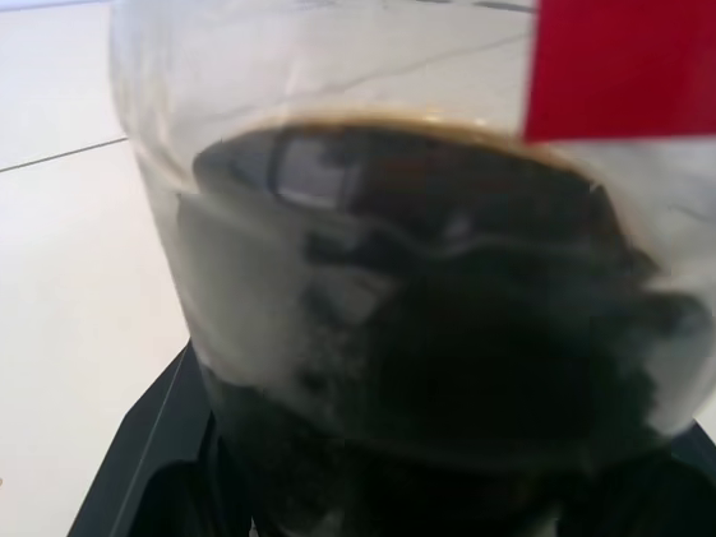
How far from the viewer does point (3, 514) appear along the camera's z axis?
0.359 ft

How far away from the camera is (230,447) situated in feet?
0.223

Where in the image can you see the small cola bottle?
[420,333]

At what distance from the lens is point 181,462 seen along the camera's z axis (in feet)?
0.200

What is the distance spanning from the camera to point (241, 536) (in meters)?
0.070
